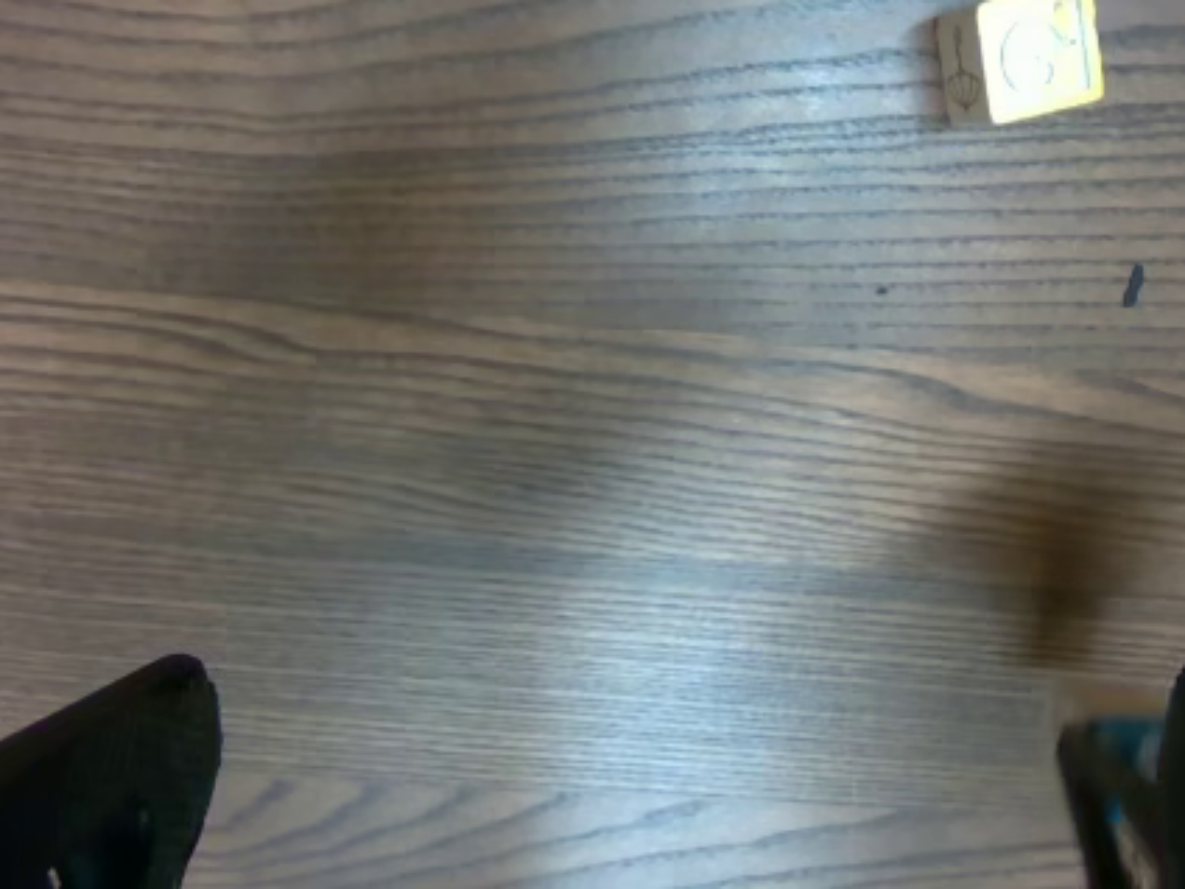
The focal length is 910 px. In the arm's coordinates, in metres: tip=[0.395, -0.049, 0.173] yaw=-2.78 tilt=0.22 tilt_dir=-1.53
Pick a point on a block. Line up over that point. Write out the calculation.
Block: pixel (1018, 46)
Spot straight below the gripper: (632, 350)
Offset right in the picture ≈ 0.095 m
Offset up in the picture ≈ 0.084 m
Picture right, in the arm's axes = (cos(yaw), sin(yaw)) = (cos(-2.78), sin(-2.78)) = (-0.935, -0.354)
Picture up, in the arm's axes = (-sin(yaw), cos(yaw)) = (0.354, -0.935)
Move = offset right · picture right + offset up · picture up = 0.095 · (-0.935, -0.354) + 0.084 · (0.354, -0.935) = (-0.059, -0.112) m
New position = tip + move = (0.395, -0.049) + (-0.059, -0.112) = (0.336, -0.161) m
Length of the move = √((-0.059)² + (-0.112)²) = 0.127 m
Lined up to begin with (within 0.02 m)? 0.127 ≥ 0.02, so no
